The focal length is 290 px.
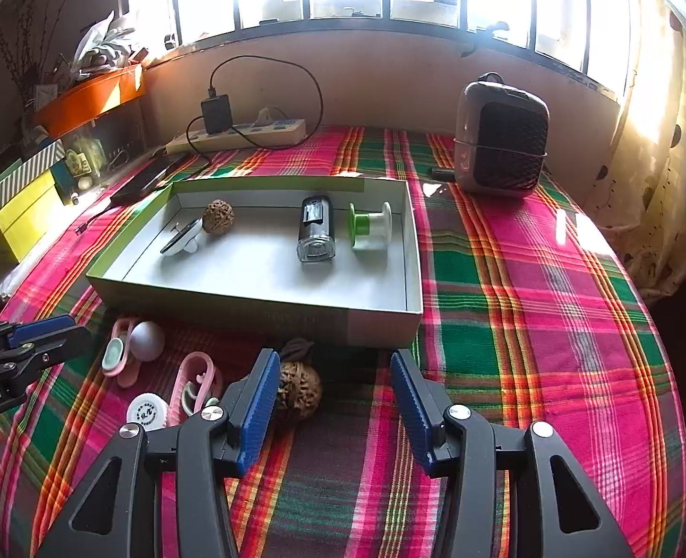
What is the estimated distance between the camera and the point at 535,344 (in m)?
0.162

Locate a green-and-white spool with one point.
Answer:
(370,225)

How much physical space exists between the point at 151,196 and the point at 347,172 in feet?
0.867

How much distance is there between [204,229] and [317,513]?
0.755 ft

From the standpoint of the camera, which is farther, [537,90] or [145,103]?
[145,103]

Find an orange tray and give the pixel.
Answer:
(89,96)

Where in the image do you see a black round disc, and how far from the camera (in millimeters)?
(180, 235), 208 millimeters

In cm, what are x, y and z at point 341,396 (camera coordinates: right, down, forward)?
(-0.1, 6.2, 14.5)

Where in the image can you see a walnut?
[218,216]

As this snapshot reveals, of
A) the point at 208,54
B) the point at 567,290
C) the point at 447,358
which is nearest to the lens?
the point at 447,358

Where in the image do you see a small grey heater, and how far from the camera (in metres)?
(499, 141), 0.249 metres

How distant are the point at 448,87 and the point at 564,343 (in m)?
0.464

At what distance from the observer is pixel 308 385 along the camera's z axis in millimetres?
129

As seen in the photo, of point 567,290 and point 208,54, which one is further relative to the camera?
point 208,54

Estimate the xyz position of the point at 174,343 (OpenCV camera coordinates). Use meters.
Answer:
(-0.110, 0.042, 0.165)

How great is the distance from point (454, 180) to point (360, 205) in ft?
0.494

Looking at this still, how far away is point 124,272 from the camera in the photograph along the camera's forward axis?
0.666ft

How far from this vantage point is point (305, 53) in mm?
403

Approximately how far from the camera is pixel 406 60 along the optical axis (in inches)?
15.47

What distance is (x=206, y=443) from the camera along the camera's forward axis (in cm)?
6.1

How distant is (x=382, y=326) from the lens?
5.86 inches

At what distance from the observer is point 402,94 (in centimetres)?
44.0

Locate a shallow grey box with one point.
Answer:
(412, 249)
